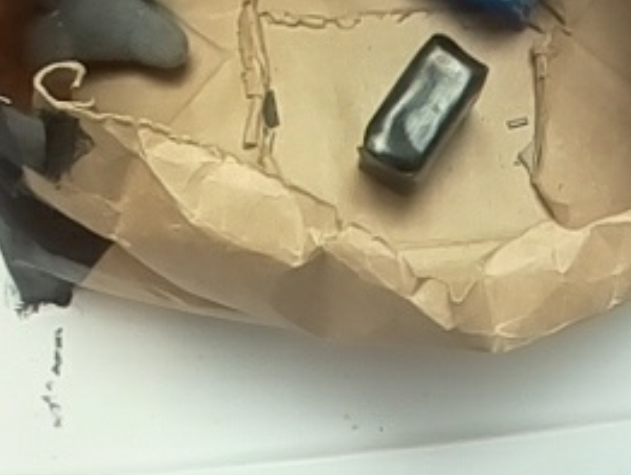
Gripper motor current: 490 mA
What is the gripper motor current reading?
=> The gripper motor current is 490 mA.
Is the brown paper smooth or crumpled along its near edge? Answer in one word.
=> Crumpled
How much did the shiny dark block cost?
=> Can't tell from the photo.
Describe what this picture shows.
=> A shiny dark rectangular block lies on creased brown paper with torn, crumpled edges, on a white surface, with a grey rounded object and a bit of something blue near the top.
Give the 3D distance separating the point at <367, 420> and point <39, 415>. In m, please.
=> 0.121 m
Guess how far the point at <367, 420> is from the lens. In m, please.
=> 0.284 m
